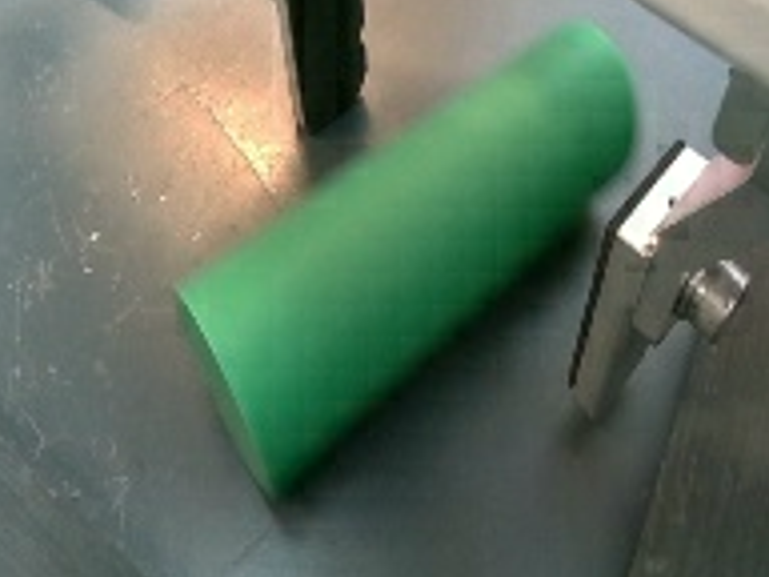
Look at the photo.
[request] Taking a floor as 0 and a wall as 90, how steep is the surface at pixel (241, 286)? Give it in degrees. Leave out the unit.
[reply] 16
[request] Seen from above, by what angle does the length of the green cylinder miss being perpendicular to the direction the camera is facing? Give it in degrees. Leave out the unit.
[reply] 30
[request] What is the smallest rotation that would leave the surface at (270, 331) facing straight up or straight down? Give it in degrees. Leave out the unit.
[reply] 15
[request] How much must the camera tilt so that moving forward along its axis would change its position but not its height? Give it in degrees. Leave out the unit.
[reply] 51
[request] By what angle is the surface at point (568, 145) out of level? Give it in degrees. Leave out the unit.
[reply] 42
